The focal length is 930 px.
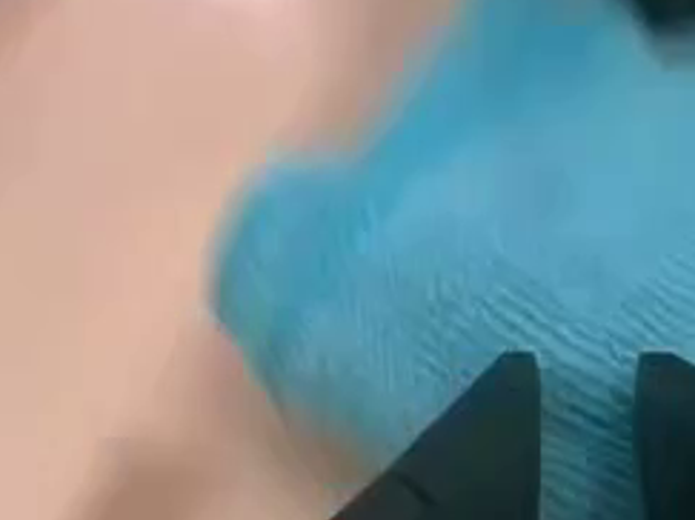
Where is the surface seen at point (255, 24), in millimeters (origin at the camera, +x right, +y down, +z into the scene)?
(-20, -53, 213)

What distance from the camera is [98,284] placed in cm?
16.0

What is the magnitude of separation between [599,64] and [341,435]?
0.082 m

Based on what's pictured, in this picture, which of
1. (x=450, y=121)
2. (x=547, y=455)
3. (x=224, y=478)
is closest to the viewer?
(x=547, y=455)

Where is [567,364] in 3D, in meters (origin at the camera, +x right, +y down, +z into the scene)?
(0.027, 0.013, 0.110)

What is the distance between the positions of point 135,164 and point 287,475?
78mm

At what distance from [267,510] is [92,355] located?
4.1 cm

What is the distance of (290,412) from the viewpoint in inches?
4.97

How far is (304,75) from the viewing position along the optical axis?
196 mm

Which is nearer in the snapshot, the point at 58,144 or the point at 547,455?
the point at 547,455

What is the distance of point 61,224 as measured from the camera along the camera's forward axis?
6.79 inches

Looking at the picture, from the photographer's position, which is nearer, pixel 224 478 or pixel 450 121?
pixel 224 478

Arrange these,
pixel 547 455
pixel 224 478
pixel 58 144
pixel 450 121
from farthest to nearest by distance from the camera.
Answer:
pixel 58 144 → pixel 450 121 → pixel 224 478 → pixel 547 455

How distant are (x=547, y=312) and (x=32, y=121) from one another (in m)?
0.124

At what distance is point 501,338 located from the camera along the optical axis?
0.375 feet

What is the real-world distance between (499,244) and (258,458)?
44 mm

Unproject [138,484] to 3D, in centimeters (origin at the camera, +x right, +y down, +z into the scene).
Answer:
(-2.7, 3.0, 13.2)

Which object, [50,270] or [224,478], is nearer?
[224,478]

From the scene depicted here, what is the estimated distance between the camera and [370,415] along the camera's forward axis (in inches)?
4.65

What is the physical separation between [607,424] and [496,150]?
0.051 metres

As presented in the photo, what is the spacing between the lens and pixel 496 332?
0.377 ft

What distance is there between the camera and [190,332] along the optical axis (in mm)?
150

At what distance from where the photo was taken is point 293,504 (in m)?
0.125
